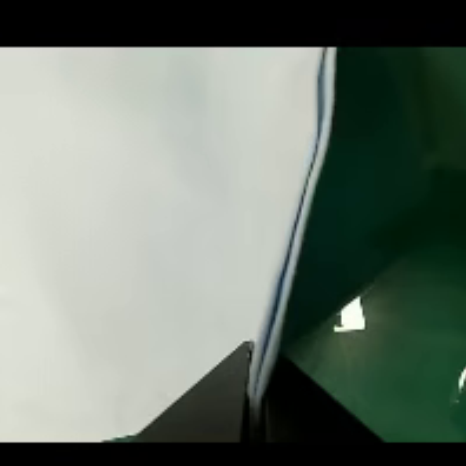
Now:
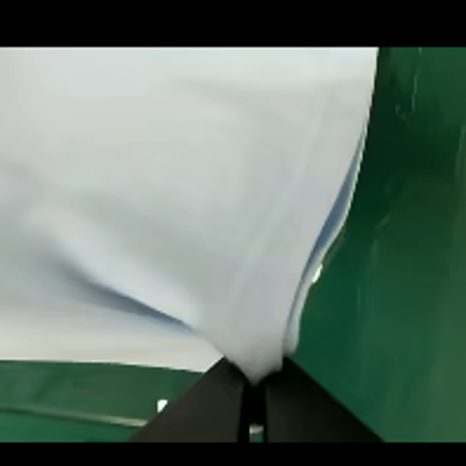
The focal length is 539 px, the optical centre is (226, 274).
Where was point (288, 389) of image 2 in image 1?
on the gripper
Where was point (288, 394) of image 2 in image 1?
on the gripper
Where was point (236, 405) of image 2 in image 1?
on the gripper
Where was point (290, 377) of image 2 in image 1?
on the gripper
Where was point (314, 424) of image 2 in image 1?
on the gripper
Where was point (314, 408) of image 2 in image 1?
on the gripper
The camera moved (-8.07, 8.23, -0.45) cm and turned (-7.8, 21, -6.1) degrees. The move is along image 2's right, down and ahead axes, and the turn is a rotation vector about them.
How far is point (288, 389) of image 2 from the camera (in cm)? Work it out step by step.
Same point in image 1: it moves with the camera, so can't triangulate
Depth: about 12.9 cm
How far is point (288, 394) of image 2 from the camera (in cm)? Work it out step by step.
Same point in image 1: it moves with the camera, so can't triangulate
Depth: about 12.6 cm
